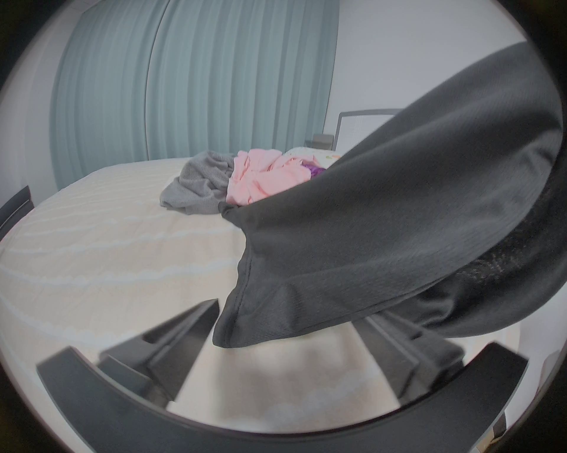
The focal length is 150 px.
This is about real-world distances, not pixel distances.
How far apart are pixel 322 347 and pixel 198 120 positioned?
1577mm

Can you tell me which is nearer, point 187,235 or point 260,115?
point 187,235

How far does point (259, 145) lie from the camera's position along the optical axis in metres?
1.332

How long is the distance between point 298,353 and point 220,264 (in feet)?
0.403

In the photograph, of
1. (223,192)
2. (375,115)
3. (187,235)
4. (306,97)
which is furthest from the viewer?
(306,97)

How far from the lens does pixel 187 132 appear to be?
1069 mm

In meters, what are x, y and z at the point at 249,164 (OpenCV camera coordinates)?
(-0.077, -0.139, 0.327)

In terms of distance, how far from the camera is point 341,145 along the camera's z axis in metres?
1.093

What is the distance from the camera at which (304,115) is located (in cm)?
130.7

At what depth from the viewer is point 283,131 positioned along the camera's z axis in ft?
4.397

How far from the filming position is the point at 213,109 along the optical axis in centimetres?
103.9

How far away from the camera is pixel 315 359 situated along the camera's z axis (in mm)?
92

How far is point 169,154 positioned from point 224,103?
0.666 m

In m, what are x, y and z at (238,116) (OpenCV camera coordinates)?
(-0.386, -0.961, 1.128)

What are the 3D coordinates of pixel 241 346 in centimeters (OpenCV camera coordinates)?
(-3.1, 9.0, 9.4)

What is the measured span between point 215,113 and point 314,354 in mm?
1558

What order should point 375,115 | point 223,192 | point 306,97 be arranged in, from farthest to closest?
1. point 306,97
2. point 375,115
3. point 223,192

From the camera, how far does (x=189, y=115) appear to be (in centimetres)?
99.8

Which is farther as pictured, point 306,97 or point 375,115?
point 306,97

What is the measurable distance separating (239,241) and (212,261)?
0.165ft

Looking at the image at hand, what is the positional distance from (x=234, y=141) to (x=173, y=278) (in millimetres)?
1409

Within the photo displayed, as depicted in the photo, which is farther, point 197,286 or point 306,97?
point 306,97

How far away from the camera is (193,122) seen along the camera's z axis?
1045 millimetres
